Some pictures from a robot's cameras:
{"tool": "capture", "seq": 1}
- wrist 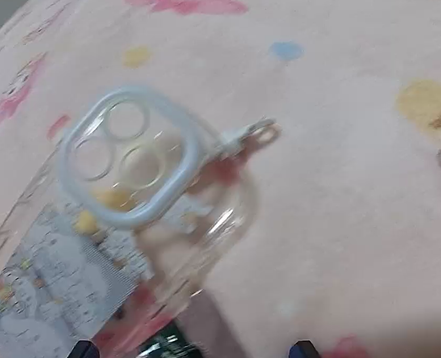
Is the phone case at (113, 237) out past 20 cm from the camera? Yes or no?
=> no
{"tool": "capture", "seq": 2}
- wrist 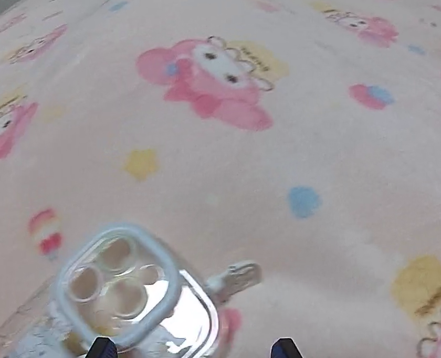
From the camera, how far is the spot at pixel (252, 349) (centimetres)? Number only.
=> 11.8
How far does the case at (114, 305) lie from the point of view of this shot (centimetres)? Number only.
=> 12.9
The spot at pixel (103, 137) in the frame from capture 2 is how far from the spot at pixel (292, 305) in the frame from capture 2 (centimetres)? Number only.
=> 13.2
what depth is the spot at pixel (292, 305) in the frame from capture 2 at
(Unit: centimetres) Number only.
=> 12.9
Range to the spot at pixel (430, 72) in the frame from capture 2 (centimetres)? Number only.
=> 24.4
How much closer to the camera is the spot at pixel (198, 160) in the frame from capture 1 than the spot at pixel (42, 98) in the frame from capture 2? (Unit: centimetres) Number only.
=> 7.1
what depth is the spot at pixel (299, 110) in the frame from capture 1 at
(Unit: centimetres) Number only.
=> 14.3
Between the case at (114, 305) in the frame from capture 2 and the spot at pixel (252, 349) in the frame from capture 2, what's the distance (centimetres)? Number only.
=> 6.3
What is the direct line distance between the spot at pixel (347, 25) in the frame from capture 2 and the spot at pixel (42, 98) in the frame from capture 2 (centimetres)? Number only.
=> 28.8
